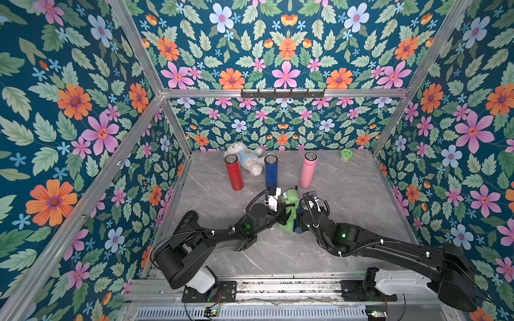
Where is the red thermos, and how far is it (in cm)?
(233, 164), 89.0 cm
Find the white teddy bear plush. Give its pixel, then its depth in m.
(250, 159), 1.078 m
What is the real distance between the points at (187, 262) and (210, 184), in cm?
66.8
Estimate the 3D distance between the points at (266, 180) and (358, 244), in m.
0.574
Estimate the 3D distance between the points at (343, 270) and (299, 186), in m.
0.440
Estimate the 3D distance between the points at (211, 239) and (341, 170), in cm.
86.0
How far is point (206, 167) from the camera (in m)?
1.155
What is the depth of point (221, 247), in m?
0.538
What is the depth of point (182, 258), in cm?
44.9
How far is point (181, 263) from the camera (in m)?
0.440
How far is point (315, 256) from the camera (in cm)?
83.9
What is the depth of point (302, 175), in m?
0.995
